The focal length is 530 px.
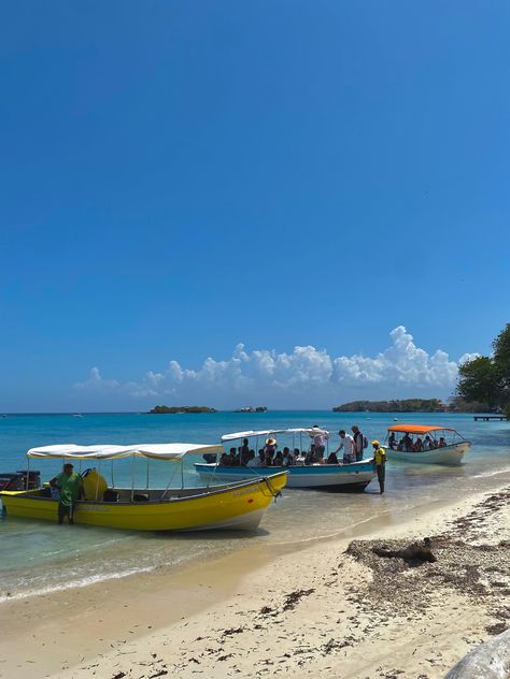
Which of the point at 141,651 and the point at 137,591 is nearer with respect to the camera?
the point at 141,651

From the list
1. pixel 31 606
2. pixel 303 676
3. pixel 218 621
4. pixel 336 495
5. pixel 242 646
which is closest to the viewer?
pixel 303 676

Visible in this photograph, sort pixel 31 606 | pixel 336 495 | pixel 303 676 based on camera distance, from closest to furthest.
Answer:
pixel 303 676 < pixel 31 606 < pixel 336 495

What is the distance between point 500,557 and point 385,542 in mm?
2262

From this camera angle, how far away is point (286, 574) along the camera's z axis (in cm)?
940

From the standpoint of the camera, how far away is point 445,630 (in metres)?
5.90

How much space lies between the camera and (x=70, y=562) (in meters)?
11.2

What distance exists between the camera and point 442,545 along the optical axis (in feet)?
33.2

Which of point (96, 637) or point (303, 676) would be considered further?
point (96, 637)

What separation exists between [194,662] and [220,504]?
7268 millimetres

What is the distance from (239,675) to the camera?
5336 mm

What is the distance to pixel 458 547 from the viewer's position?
9.89 metres

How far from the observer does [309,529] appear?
13.8 metres

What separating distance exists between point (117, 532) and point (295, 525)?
15.4ft

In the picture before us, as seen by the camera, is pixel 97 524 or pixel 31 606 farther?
pixel 97 524

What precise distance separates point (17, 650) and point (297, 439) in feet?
169

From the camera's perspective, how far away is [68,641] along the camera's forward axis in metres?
6.90

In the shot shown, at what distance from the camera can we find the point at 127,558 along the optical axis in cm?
1144

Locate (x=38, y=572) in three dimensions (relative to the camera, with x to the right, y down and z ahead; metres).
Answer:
(-4.35, 4.67, 10.61)

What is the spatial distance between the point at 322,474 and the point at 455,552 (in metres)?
11.1

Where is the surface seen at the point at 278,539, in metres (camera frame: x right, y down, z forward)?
(0.56, 4.82, 12.71)

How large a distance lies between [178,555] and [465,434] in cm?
5947

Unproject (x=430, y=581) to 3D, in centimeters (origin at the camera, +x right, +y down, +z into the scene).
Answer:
(260, 358, 780)
